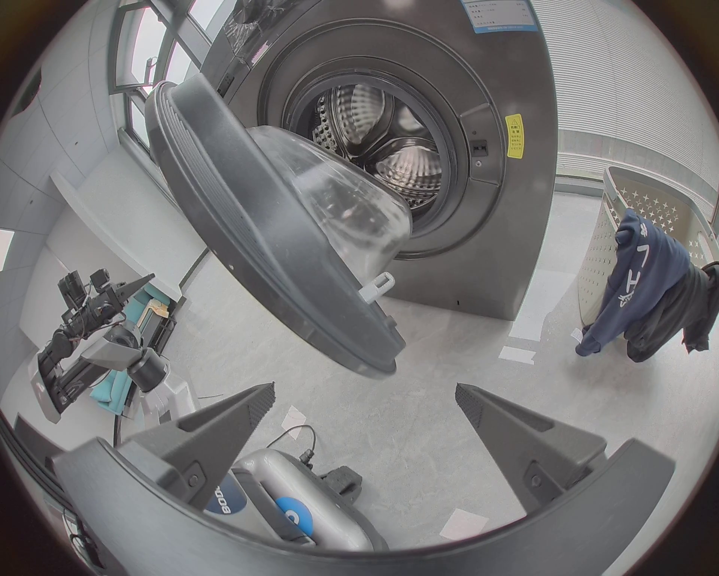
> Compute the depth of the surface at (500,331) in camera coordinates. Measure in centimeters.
47
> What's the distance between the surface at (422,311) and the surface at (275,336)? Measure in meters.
0.68
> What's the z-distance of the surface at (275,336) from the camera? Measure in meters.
0.88
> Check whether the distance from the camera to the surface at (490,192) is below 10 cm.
Nope.
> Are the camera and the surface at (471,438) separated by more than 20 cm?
Yep.
